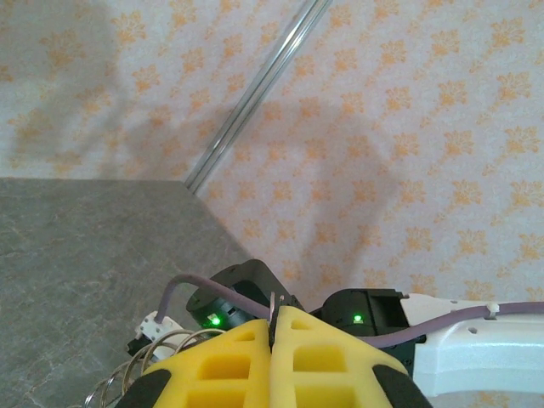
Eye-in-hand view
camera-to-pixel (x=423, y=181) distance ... 65.5 centimetres
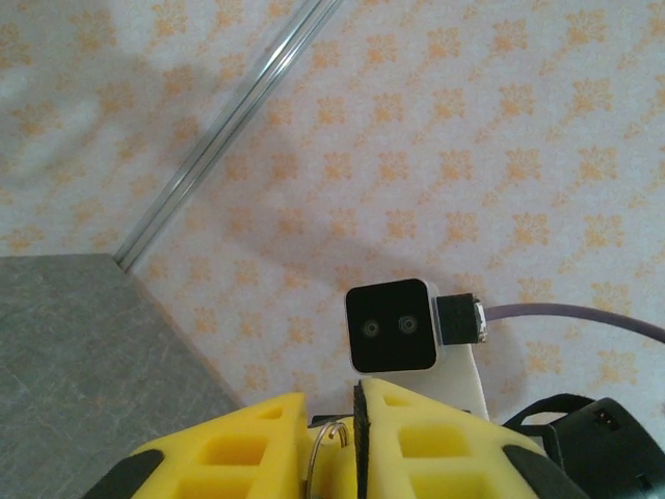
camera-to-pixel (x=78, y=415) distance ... 48.0 centimetres
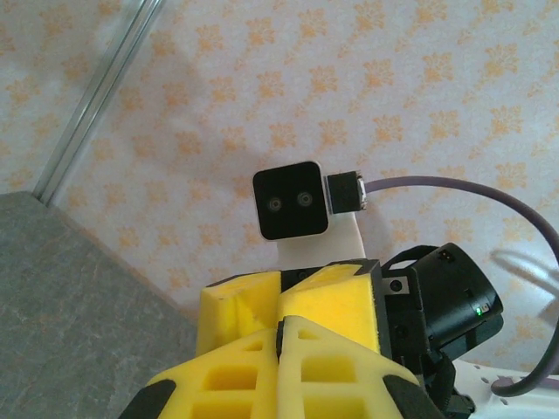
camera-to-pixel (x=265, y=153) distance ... 65.5 centimetres
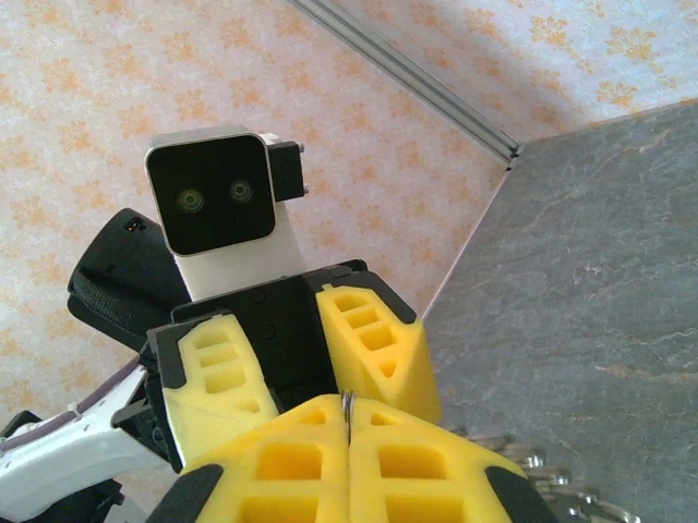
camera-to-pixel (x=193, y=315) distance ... 15.6 centimetres
